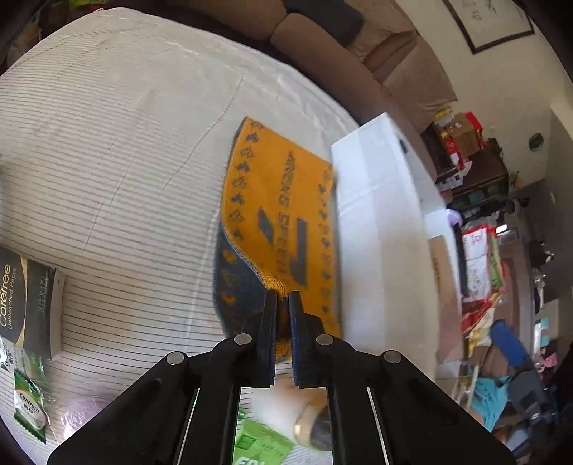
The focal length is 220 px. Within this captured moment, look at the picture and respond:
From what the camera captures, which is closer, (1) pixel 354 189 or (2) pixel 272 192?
(2) pixel 272 192

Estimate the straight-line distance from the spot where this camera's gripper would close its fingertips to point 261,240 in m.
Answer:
0.055

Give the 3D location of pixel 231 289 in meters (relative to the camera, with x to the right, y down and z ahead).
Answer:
(-0.034, 0.036, 0.147)

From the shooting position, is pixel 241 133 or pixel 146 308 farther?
pixel 241 133

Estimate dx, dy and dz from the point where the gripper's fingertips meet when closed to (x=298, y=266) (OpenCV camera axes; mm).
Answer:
(15, -10, 60)

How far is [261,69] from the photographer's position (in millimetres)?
258

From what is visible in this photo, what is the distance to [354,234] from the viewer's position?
0.224m

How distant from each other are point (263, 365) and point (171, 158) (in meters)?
0.158

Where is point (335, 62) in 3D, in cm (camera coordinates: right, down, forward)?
(19.8, -64.4, 60.6)

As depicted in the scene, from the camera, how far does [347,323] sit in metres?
0.199

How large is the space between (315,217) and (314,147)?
11.7 centimetres

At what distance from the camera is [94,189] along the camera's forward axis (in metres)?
0.108

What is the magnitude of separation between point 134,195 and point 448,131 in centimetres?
215.1

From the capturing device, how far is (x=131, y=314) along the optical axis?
0.108 metres

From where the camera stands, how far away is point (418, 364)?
12.7 centimetres

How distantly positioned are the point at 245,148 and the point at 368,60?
1323 mm

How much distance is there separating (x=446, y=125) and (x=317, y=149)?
2000 millimetres

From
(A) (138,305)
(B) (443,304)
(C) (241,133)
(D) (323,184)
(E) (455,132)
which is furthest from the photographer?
(E) (455,132)

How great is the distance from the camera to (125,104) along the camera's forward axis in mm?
129

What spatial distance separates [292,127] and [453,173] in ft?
4.703

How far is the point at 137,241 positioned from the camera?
0.404 ft

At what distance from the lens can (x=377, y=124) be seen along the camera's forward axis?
0.746 ft

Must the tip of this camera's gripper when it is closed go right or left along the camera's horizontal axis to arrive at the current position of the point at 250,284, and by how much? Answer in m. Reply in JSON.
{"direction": "left", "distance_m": 0.021}

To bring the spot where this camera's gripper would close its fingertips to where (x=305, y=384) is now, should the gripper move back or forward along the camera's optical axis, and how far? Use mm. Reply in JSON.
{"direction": "back", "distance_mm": 66}

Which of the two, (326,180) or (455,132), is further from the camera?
(455,132)

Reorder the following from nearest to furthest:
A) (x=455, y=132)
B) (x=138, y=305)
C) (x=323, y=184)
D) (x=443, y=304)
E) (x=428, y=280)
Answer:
(x=138, y=305)
(x=428, y=280)
(x=323, y=184)
(x=443, y=304)
(x=455, y=132)

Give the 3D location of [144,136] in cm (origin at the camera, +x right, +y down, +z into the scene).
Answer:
(-11.0, -8.2, 13.9)
